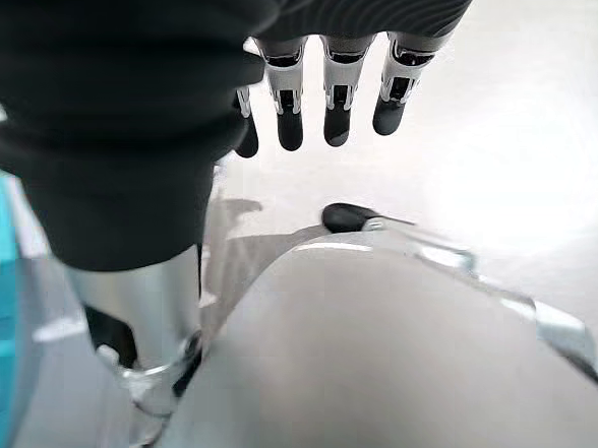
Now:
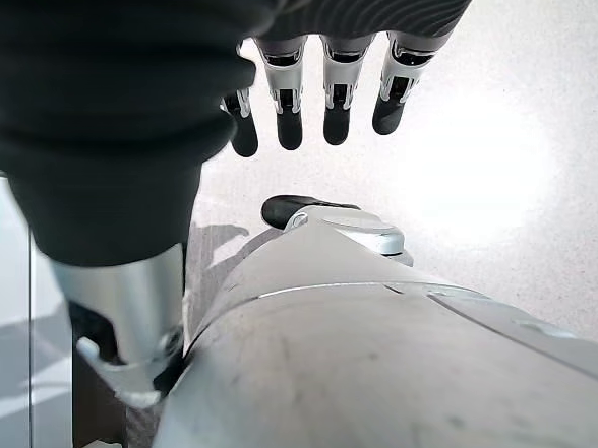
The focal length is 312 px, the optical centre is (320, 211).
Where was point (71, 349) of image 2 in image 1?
hidden
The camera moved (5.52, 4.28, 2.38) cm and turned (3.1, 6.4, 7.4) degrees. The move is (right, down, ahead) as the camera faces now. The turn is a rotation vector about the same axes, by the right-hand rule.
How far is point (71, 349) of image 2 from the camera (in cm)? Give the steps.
Same point in image 1: hidden, so can't triangulate
Depth ≈ 51.8 cm
